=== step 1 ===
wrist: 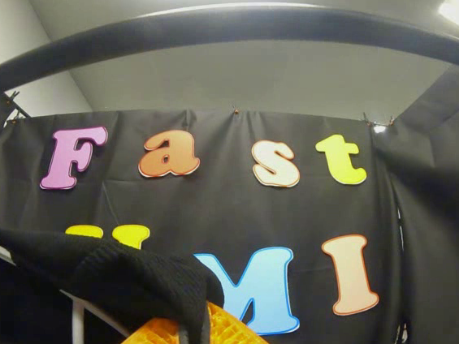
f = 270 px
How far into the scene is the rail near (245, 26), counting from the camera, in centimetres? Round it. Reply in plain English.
8 centimetres from the camera.
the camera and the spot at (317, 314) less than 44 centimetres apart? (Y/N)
N
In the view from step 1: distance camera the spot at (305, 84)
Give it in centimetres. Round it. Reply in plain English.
Depth: 257 centimetres.
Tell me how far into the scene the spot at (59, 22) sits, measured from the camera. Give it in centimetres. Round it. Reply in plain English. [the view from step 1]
Around 166 centimetres.
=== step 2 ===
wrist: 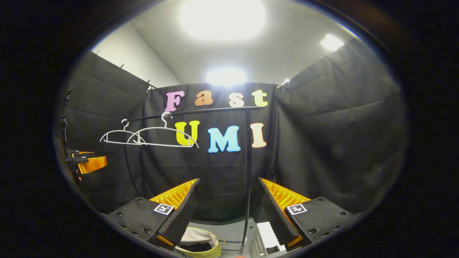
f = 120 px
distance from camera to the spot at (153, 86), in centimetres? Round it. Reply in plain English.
Maybe 141 centimetres.
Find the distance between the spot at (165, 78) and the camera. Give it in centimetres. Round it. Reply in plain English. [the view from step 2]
About 248 centimetres.
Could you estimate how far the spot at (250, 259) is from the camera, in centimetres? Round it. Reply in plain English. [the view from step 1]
The camera is 70 centimetres from the spot at (250, 259).
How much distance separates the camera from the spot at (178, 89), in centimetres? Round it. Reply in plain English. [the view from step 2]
The camera is 139 centimetres from the spot at (178, 89).
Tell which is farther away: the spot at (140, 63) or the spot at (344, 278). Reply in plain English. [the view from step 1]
It's the spot at (140, 63).
